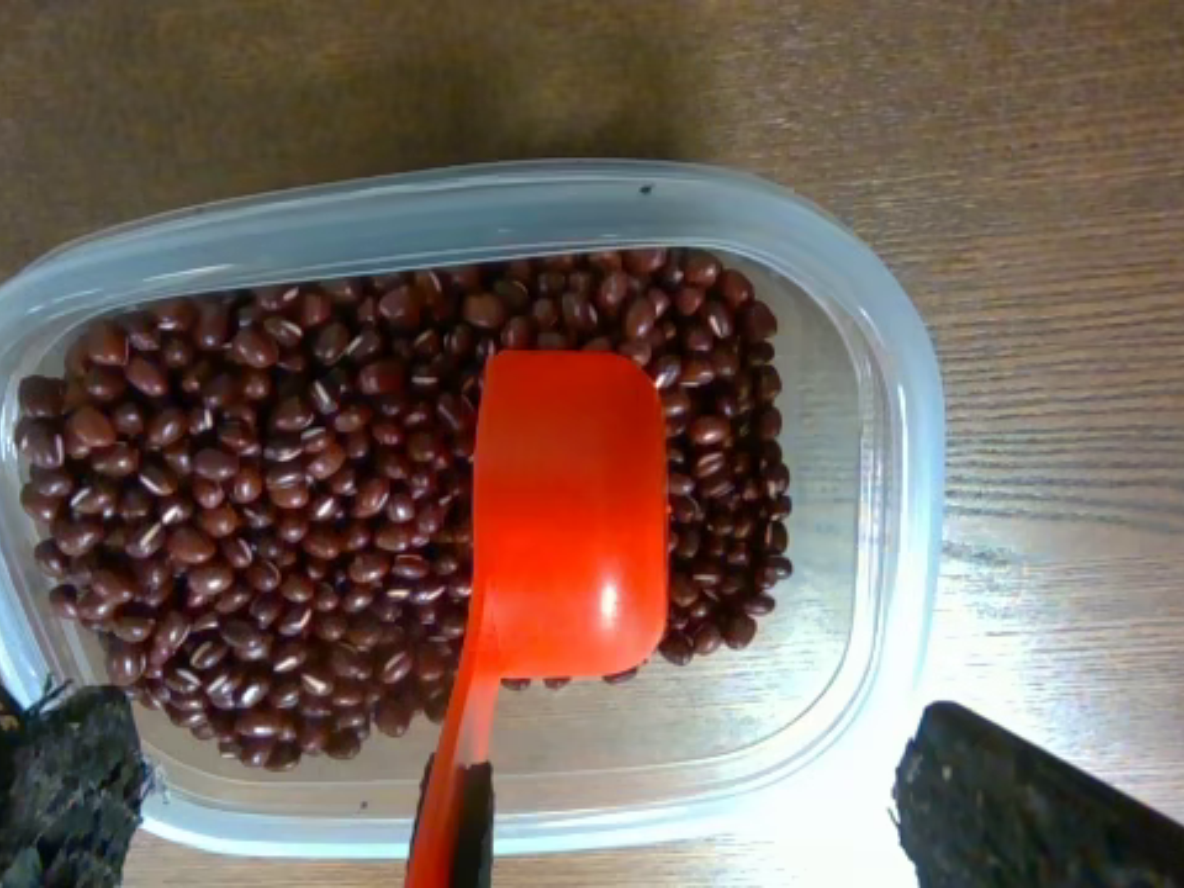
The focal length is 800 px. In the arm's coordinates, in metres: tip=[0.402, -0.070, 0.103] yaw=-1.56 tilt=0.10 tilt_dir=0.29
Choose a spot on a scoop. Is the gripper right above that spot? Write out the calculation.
Scoop: at (568, 615)
Spot straight below the gripper: (536, 596)
Offset right in the image ≈ 0.005 m
Offset up in the image ≈ -0.004 m
Image right, in the arm's axes = (cos(yaw), sin(yaw)) = (cos(-1.56), sin(-1.56)) = (0.011, -1.000)
Image up, in the arm's axes = (-sin(yaw), cos(yaw)) = (1.000, 0.011)
Move = offset right × image right + offset up × image up = 0.005 × (0.011, -1.000) + (-0.004) × (1.000, 0.011) = (-0.004, -0.005) m
Target = tip + move = (0.402, -0.070) + (-0.004, -0.005) = (0.398, -0.075) m
Length of the move = √((-0.004)² + (-0.005)²) = 0.006 m
Lined up (within 0.02 m)? 0.006 < 0.02, so yes
